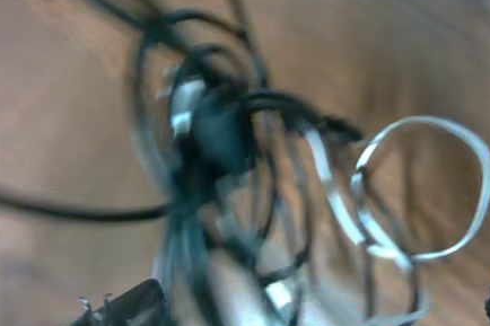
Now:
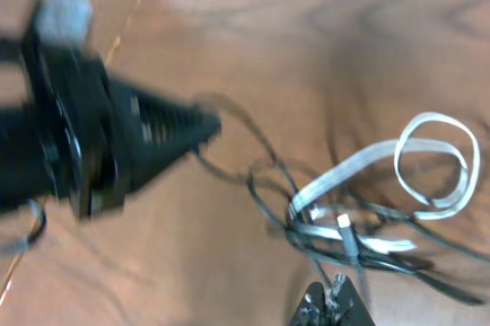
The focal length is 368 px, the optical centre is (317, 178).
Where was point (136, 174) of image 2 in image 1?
moved
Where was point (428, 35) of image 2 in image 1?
[446, 9]
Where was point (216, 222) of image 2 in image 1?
[104, 146]
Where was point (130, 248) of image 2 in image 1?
out of view
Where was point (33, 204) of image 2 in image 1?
moved
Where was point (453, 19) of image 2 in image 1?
[483, 1]
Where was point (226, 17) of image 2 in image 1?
out of view
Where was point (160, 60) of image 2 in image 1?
out of view
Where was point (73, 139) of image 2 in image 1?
out of view
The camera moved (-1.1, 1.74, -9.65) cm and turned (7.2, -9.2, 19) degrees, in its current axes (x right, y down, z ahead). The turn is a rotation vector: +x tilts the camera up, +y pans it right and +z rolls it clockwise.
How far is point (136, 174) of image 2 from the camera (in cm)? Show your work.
Same point in image 1: it moved, so can't triangulate
Estimated depth ≈ 21.0 cm
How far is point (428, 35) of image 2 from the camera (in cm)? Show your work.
Same point in image 1: (446, 9)
Lens distortion: small
Without the rotation = (446, 9) rotated by (-7.2, 9.2, -19) degrees = (450, 12)
Parallax in y = 12 − 35 = -23 px
Pixels from centre = 12 − 178 = -166 px
Depth = (focal length × move down − pixels from centre × move ahead) ÷ parallax = (368 × 1.74 − (-166) × (-9.65)) ÷ (-23) = (640.32 − 1601.9) ÷ (-23) = -961.58 ÷ (-23) = 41.8 cm
